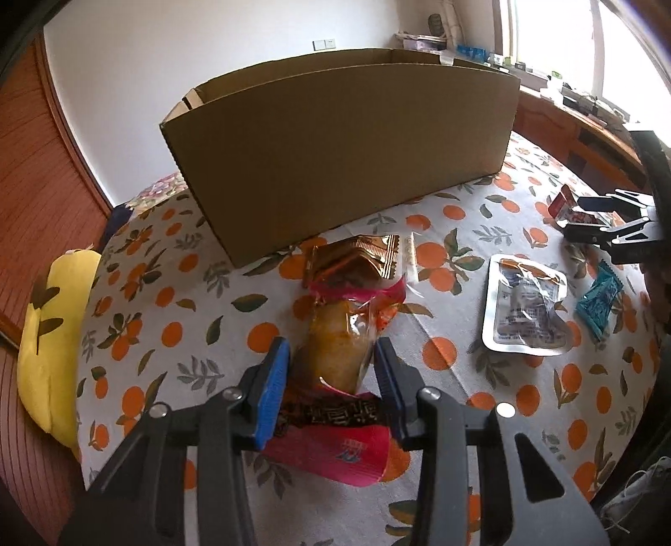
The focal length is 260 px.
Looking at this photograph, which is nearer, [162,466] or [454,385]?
[162,466]

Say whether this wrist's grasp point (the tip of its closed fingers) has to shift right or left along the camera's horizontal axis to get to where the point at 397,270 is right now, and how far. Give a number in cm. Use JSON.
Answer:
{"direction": "right", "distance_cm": 3.7}

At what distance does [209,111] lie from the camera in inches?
3.82

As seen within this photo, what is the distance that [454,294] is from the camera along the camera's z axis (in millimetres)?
154

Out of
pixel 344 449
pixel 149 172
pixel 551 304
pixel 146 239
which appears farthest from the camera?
pixel 149 172

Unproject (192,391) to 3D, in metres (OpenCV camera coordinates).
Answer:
(-0.088, 0.070, 0.132)

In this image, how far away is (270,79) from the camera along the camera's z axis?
258 mm

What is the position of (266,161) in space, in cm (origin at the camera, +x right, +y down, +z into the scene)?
(-3.8, -6.7, 13.4)

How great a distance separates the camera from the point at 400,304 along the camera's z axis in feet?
0.508

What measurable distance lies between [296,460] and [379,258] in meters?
0.118

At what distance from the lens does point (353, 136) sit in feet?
0.471

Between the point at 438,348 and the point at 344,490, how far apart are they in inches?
3.66

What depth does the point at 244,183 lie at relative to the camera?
13.9 centimetres

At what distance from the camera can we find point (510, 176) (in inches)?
9.22

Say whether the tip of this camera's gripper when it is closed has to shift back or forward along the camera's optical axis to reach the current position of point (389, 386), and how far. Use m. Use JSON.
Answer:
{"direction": "back", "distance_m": 0.047}

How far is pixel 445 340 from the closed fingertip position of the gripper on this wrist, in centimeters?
6.5

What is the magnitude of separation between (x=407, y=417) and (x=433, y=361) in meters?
0.071

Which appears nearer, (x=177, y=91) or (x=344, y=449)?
(x=344, y=449)

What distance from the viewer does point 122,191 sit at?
4.575ft

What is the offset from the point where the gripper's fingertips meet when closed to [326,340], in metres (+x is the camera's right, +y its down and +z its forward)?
(-0.003, -0.007, -0.018)

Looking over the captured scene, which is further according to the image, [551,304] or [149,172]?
[149,172]

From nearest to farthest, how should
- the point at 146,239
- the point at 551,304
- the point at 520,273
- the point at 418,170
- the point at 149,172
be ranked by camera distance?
the point at 551,304
the point at 520,273
the point at 418,170
the point at 146,239
the point at 149,172

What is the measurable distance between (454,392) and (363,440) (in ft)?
0.188

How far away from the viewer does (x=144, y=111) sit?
1.101m

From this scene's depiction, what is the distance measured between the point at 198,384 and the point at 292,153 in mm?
152

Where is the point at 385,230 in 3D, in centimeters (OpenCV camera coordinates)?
(4.0, -3.7, 19.6)

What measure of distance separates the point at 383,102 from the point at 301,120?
0.176 feet
